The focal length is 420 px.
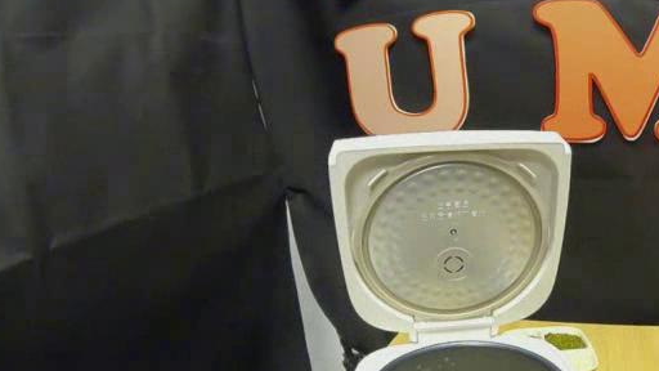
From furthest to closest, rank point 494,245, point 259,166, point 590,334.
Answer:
point 259,166 > point 590,334 > point 494,245

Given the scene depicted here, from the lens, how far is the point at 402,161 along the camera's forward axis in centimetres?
40.5

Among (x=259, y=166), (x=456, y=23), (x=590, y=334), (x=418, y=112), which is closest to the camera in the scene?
(x=590, y=334)

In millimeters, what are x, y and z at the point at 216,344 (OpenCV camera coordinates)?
(-282, 407, 879)

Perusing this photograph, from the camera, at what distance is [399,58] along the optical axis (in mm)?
872

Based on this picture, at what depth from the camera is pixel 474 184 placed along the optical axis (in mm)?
400

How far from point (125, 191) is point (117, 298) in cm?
21.8

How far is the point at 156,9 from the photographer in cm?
81.7

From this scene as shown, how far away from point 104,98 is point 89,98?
0.036 m

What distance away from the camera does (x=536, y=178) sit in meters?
0.379

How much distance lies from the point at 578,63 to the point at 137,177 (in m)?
0.854

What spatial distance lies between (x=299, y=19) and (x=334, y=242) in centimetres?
70.4

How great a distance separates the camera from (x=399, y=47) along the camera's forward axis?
865 mm

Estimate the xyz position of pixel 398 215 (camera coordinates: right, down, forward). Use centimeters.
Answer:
(7.3, 3.6, 43.2)

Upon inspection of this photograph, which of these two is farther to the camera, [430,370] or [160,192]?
[160,192]

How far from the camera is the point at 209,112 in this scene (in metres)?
0.933

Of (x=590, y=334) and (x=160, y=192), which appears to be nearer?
(x=590, y=334)

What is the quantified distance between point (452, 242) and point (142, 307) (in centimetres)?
60.7

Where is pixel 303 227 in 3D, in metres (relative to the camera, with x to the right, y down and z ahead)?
(-0.075, 0.130, 1.143)

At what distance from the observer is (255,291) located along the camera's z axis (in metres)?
1.021

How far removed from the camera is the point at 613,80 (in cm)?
58.9

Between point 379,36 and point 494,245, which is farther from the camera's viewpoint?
point 379,36

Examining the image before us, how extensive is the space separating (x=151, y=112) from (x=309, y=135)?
1.435 ft
